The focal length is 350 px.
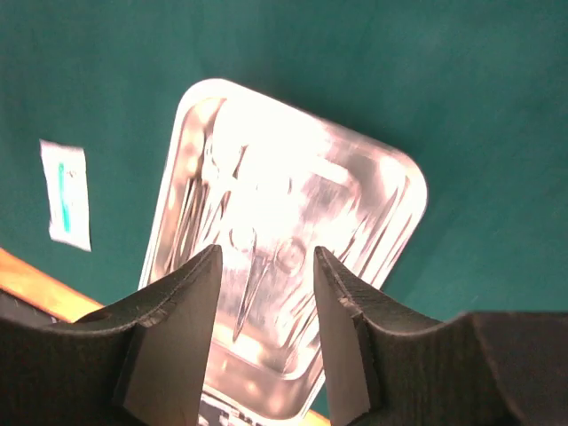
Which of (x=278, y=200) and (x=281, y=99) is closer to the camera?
(x=281, y=99)

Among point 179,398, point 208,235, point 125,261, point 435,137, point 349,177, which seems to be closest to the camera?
point 179,398

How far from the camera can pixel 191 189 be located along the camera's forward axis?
0.885 ft

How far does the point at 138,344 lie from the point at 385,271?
0.17m

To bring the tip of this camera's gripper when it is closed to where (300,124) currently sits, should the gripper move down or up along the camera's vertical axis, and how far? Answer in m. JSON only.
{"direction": "up", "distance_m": 0.069}

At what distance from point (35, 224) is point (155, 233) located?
0.18 metres

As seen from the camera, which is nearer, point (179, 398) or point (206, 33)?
point (179, 398)

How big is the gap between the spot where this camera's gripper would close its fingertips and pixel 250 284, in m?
0.15

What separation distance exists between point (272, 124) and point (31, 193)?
0.25 m

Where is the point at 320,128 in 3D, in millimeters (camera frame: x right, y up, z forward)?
(22, 47, 195)

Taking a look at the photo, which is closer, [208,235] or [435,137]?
[435,137]

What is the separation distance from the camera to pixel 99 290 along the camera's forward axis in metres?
0.34

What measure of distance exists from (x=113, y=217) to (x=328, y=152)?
0.20 metres

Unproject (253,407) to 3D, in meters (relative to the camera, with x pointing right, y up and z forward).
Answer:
(-0.023, -0.165, 0.286)

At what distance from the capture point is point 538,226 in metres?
0.22

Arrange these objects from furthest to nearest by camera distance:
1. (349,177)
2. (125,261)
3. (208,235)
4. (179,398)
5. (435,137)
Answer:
(125,261) > (208,235) > (349,177) > (435,137) > (179,398)

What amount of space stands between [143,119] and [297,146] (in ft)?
0.41

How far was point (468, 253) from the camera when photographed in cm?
23.5

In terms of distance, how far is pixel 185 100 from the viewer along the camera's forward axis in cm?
21.1

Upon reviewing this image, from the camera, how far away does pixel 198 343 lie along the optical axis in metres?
0.11

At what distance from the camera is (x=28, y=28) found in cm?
27.0

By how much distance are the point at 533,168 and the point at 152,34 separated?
0.27 m

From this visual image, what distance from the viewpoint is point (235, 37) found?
23.1 cm

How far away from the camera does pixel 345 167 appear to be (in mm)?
241

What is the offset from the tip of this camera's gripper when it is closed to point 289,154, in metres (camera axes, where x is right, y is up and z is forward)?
(0.012, 0.060, 0.099)

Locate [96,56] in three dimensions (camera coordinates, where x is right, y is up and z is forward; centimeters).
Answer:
(-14.2, 11.9, 26.3)

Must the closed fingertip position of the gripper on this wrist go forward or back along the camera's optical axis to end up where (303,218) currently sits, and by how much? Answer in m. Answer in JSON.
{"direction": "forward", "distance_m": 0.112}
